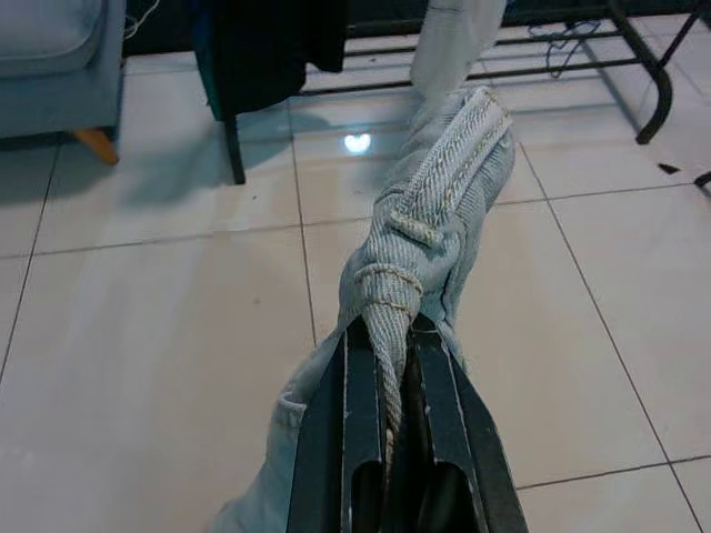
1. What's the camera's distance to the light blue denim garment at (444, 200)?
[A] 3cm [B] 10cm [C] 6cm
[B]
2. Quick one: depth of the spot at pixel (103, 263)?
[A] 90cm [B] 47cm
[A]
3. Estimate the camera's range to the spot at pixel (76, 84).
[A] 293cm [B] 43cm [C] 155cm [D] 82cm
[D]
